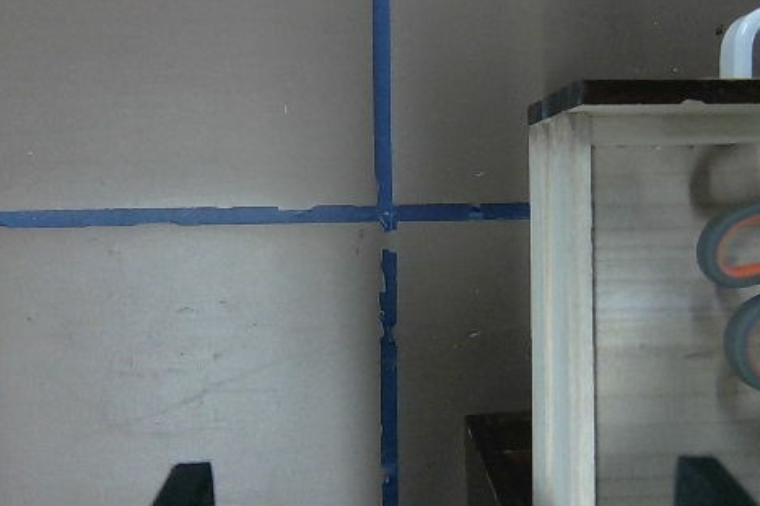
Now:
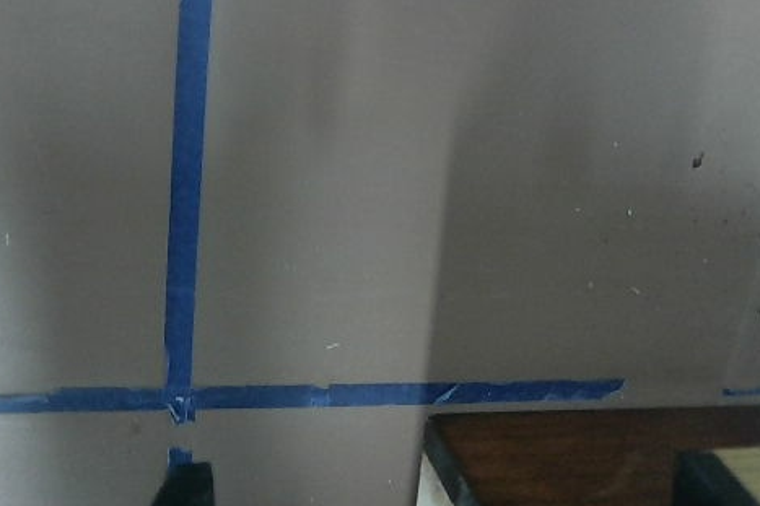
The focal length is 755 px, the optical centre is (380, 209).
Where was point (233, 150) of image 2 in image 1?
[408, 48]
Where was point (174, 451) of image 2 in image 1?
[385, 252]
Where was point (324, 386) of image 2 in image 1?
[477, 204]
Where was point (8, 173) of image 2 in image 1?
[285, 71]
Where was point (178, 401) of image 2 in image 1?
[385, 214]
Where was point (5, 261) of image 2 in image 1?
[284, 124]
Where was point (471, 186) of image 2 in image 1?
[559, 60]
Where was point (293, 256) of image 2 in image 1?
[449, 113]
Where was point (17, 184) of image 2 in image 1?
[290, 77]
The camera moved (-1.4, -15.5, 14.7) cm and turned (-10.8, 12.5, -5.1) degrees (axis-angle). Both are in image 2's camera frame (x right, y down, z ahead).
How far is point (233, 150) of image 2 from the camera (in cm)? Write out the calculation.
In image 1: (408, 48)
Lens distortion: small
Corrected for the turn = (408, 48) rotated by (10.8, -12.5, 5.1) degrees = (260, -117)
Shift in y = -117 - 150 = -267 px
Pixels from centre = -117 - 209 = -326 px
Depth = (focal length * move down - pixels from centre * move ahead) / shift = (755 * (-15.5) - (-326) * 14.7) / (-267) = (-11702.5 - (-4792.2)) / (-267) = -6910.3 / (-267) = 25.9 cm
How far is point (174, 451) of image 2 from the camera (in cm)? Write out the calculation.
In image 1: (385, 252)
Lens distortion: small
Corrected for the turn = (385, 252) rotated by (10.8, -12.5, 5.1) degrees = (219, 101)
Shift in y = 101 - 451 = -350 px
Pixels from centre = 101 - 209 = -108 px
Depth = (focal length * move down - pixels from centre * move ahead) / shift = (755 * (-15.5) - (-108) * 14.7) / (-350) = (-11702.5 - (-1587.6)) / (-350) = -10114.9 / (-350) = 28.9 cm
